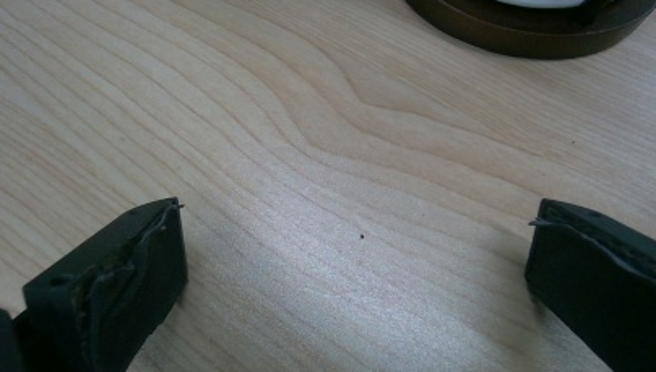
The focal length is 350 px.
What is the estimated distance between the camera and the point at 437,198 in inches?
4.16

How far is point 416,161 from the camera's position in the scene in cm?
11.2

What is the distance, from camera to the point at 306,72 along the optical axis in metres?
0.129

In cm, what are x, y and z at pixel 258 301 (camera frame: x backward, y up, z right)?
(-9.2, -3.0, -1.8)

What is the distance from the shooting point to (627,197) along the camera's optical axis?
0.349ft

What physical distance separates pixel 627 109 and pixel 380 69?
0.280ft

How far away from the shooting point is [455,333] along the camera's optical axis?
0.089 meters

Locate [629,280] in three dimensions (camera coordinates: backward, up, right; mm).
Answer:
(-60, -16, 52)

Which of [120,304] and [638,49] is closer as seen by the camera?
[120,304]

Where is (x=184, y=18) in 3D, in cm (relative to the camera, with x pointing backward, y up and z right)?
(-14.2, 6.8, -5.8)

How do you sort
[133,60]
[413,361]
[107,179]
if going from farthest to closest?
[133,60]
[107,179]
[413,361]

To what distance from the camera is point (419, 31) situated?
138mm

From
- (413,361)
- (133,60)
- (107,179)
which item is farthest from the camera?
(133,60)

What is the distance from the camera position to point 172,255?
0.256 feet

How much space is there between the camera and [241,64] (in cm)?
13.0

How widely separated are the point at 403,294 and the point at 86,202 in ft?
0.316

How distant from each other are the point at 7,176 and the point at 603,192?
0.604 feet

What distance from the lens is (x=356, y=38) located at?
0.448 ft

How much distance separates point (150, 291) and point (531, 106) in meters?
0.128

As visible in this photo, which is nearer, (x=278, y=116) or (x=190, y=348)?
(x=190, y=348)

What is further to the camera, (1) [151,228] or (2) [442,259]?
(2) [442,259]

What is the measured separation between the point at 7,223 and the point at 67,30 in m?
0.083

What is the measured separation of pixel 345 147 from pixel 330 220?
0.026m
